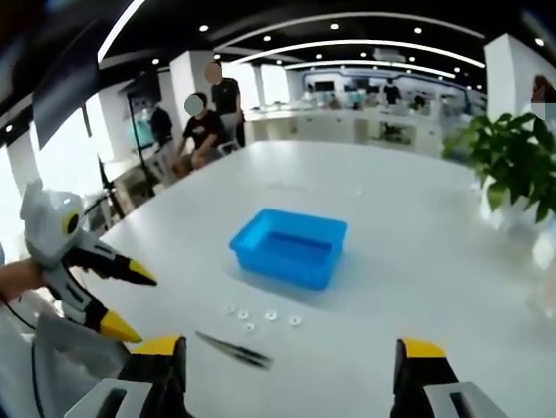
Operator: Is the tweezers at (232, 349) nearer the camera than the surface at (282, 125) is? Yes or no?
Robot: Yes
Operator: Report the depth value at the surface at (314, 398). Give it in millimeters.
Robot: Approximately 159 mm.
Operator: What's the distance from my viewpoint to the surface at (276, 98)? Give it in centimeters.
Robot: Depth: 516.2 cm.
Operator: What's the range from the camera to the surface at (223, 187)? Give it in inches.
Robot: That's 27.3 in.
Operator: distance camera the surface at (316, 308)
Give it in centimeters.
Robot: Roughly 26.8 cm from the viewpoint.
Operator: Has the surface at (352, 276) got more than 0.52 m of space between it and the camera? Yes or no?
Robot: No
